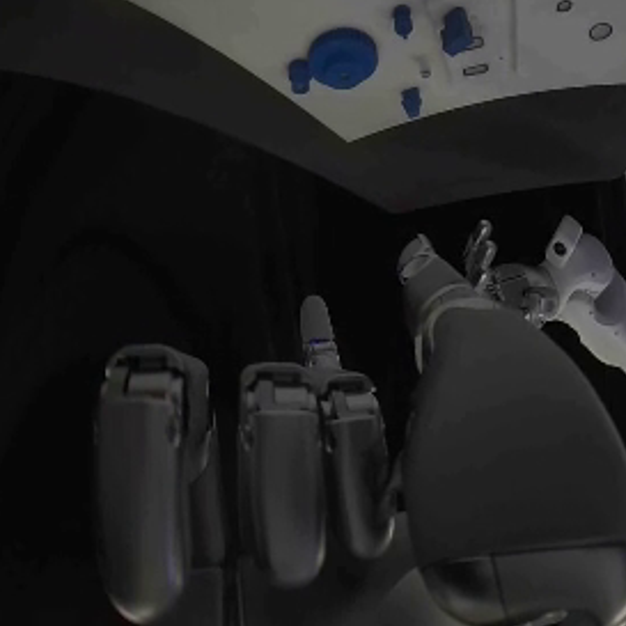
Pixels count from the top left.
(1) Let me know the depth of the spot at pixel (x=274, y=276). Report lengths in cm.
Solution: 87.6 centimeters.
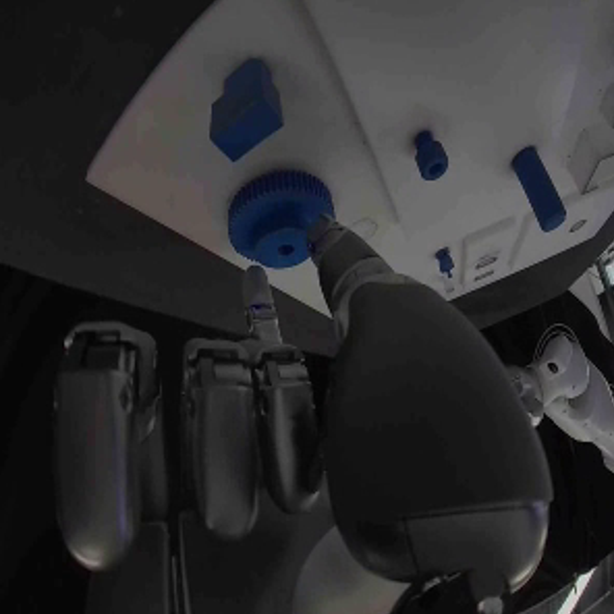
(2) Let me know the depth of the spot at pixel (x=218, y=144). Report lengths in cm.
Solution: 8.1 centimeters.
